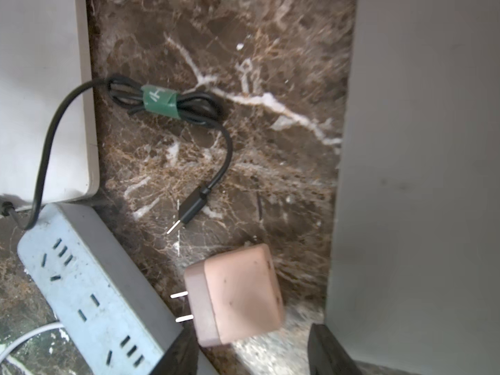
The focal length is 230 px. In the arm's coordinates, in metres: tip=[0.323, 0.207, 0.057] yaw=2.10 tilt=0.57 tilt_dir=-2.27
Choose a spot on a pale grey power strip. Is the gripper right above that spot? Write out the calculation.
Pale grey power strip: pixel (123, 328)
Spot straight below the gripper: (264, 317)
Gap right in the image ≈ -0.080 m
Gap up in the image ≈ -0.012 m
Image right, in the arm's axes = (cos(yaw), sin(yaw)) = (cos(2.10), sin(2.10)) = (-0.505, 0.863)
Image up, in the arm's axes = (-sin(yaw), cos(yaw)) = (-0.863, -0.505)
Move = gap right · image right + gap up · image up = -0.080 · (-0.505, 0.863) + (-0.012) · (-0.863, -0.505) = (0.051, -0.063) m
New position = tip + move = (0.323, 0.207) + (0.051, -0.063) = (0.374, 0.144) m
Length of the move = √(0.051² + (-0.063)²) = 0.081 m
Lined up (within 0.02 m)? 0.081 ≥ 0.02, so no
